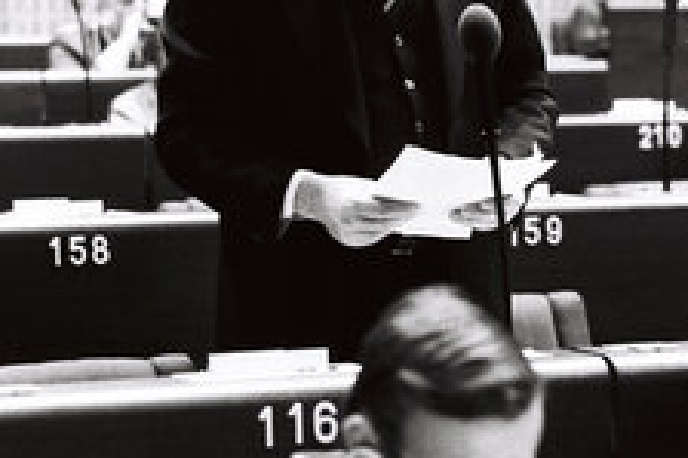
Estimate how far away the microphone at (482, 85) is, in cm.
290.2
